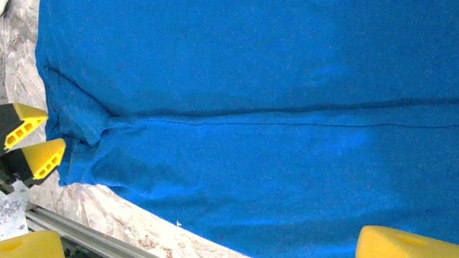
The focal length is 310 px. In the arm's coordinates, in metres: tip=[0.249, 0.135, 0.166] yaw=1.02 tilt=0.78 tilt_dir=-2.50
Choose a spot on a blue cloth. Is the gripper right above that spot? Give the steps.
Blue cloth: at (257, 88)
Going straight down, the gripper lands at: (362, 147)
Gap right in the picture ≈ -0.081 m
Gap up in the picture ≈ 0.036 m
Picture right, in the arm's axes = (cos(yaw), sin(yaw)) = (cos(1.02), sin(1.02)) = (0.523, 0.852)
Picture up, in the arm's axes = (-sin(yaw), cos(yaw)) = (-0.852, 0.523)
Move = gap right × picture right + gap up × picture up = -0.081 × (0.523, 0.852) + 0.036 × (-0.852, 0.523) = (-0.073, -0.050) m
Target = tip + move = (0.249, 0.135) + (-0.073, -0.050) = (0.176, 0.085) m
Length of the move = √((-0.073)² + (-0.050)²) = 0.088 m
Lined up (within 0.02 m)? 0.088 ≥ 0.02, so no
